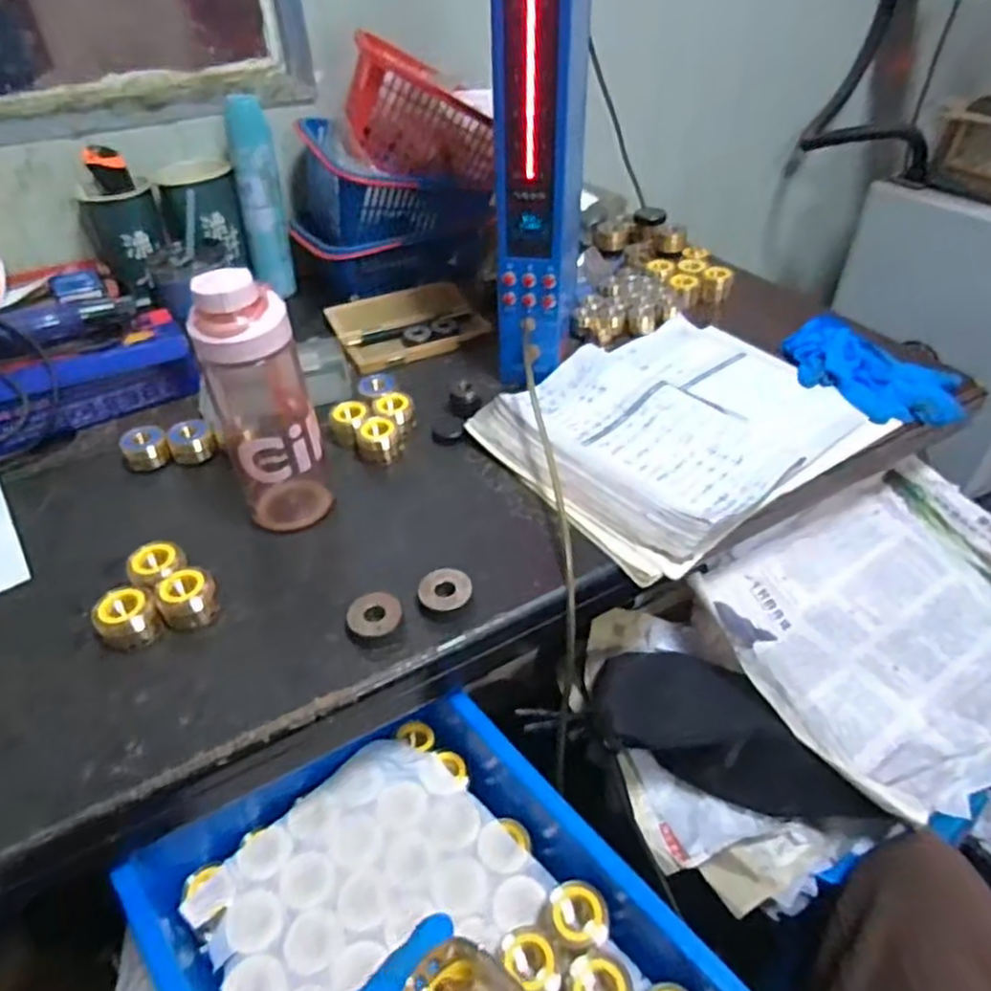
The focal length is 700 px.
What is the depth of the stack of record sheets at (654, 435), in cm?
68.6
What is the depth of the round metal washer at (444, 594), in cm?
53.1
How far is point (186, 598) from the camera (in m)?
0.51
